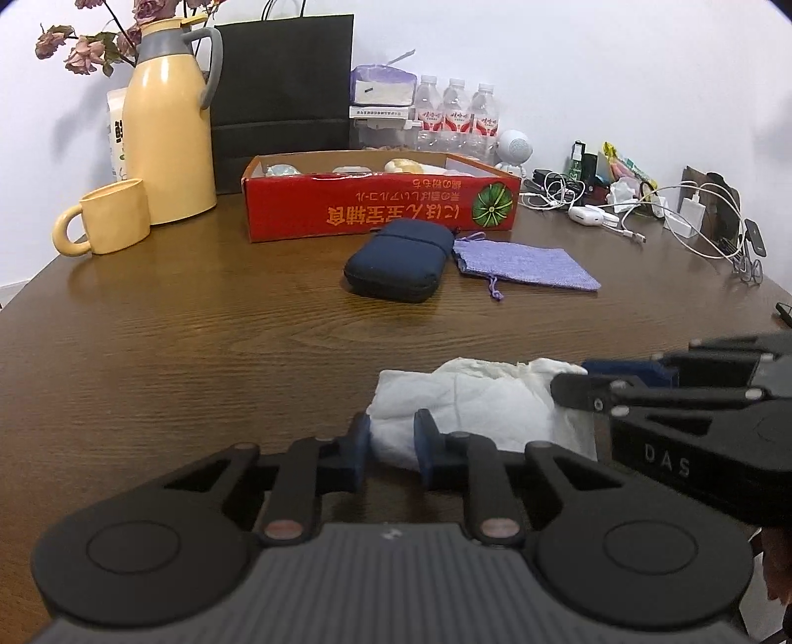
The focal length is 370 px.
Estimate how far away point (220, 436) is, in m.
0.16
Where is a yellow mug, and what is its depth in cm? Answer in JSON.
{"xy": [106, 223], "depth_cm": 32.8}
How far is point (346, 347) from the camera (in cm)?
22.4
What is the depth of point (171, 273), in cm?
30.0
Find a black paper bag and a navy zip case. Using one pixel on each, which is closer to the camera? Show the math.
Black paper bag: pixel (284, 94), depth ≈ 50.5 cm
Navy zip case: pixel (400, 266), depth ≈ 26.7 cm
Depths: 26.7 < 50.5
Closer: navy zip case
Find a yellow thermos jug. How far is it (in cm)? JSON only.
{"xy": [166, 124], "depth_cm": 35.6}
